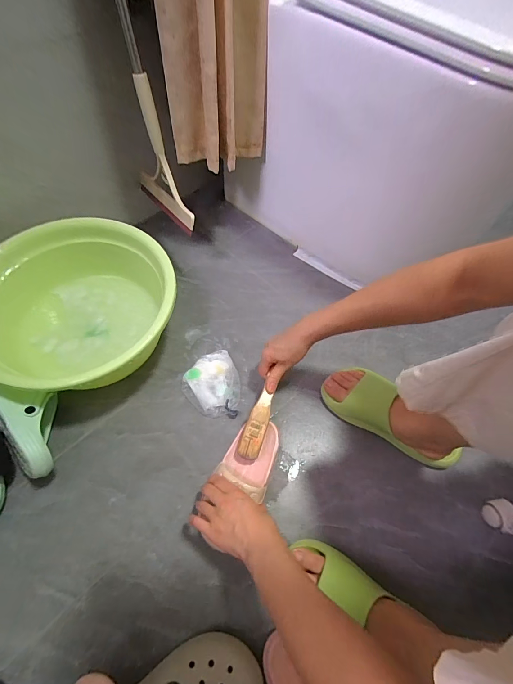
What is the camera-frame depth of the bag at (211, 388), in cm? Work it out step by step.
Edge pixels: (215, 351), (215, 416)
Actual span parallel to the image plane ≈ 12.9 cm
Span in the image = 416 − 351 = 65 px
Focal length ≈ 320 px
Depth = focal length × actual span ÷ span in the image = 320 × 12.9 ÷ 65 = 63.5 cm
